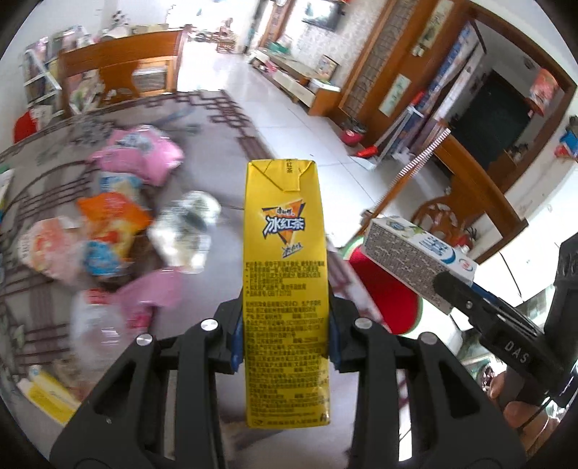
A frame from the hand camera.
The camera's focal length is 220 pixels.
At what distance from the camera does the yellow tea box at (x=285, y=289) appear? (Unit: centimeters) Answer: About 9.0 cm.
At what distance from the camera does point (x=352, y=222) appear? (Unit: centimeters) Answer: About 150.2 cm.
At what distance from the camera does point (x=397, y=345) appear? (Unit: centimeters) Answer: About 6.7 cm.
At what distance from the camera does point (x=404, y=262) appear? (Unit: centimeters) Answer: About 16.9 cm.
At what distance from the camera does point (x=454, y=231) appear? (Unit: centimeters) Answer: About 53.0 cm.
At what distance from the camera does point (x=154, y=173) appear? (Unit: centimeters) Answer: About 27.8 cm.
